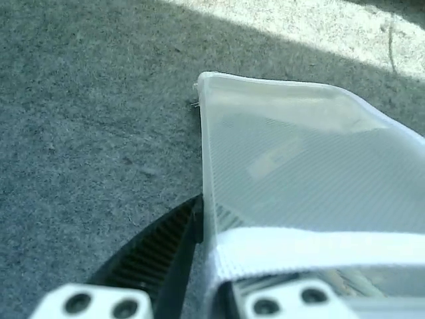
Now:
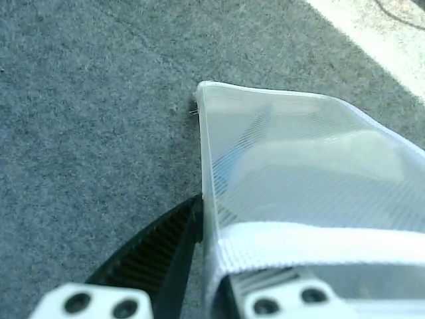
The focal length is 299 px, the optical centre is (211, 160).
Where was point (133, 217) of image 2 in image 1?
[52, 264]
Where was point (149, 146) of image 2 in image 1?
[42, 191]
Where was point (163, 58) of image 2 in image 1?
[25, 106]
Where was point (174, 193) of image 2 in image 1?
[82, 224]
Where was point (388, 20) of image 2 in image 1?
out of view
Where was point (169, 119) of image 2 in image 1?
[51, 158]
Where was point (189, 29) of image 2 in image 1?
[39, 72]
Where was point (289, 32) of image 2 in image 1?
[129, 39]
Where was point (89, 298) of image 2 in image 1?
on the gripper
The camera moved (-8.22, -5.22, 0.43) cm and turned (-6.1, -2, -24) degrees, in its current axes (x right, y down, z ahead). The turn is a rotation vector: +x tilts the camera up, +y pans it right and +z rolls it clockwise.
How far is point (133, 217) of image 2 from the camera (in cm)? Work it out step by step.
In image 1: (52, 264)
Lens distortion: small
Corrected for the turn = (52, 264) rotated by (6.1, 2, 24) degrees = (47, 161)
Parallax in x = 47 - 133 = -86 px
Pixels from centre = 47 - 211 = -164 px
Depth = (focal length * move right - pixels from centre * move ahead) / parallax = (299 * (-8.22) - (-164) * 0.43) / (-86) = (-2457.78 - (-70.52)) / (-86) = -2387.26 / (-86) = 27.8 cm
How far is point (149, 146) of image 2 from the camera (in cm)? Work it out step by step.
In image 1: (42, 191)
Lens distortion: small
Corrected for the turn = (42, 191) rotated by (6.1, 2, 24) degrees = (63, 91)
Parallax in x = 63 - 149 = -86 px
Pixels from centre = 63 - 211 = -148 px
Depth = (focal length * move right - pixels from centre * move ahead) / parallax = (299 * (-8.22) - (-148) * 0.43) / (-86) = (-2457.78 - (-63.64)) / (-86) = -2394.14 / (-86) = 27.8 cm
